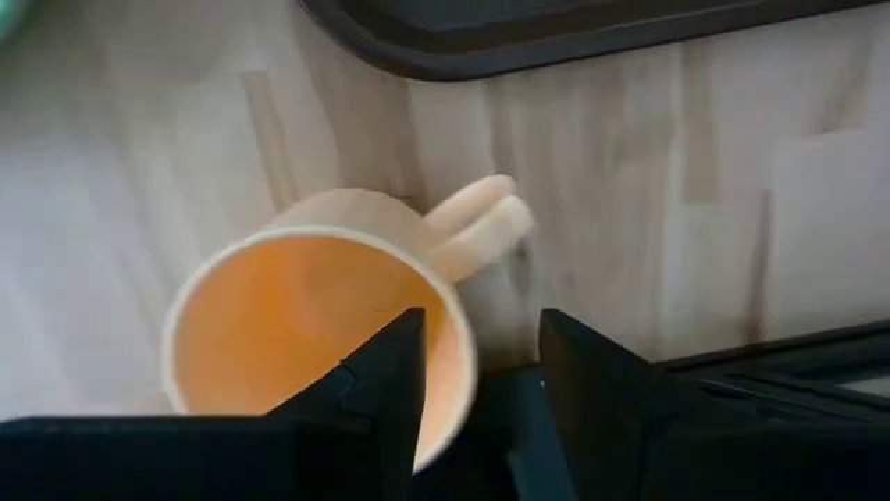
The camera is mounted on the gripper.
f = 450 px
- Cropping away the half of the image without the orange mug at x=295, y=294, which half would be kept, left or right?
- left
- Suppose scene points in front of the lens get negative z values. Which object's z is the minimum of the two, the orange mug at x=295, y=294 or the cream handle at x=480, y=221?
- the orange mug
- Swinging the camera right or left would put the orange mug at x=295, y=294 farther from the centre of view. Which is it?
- right
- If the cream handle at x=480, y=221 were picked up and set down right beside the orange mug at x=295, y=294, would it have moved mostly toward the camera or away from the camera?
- away from the camera
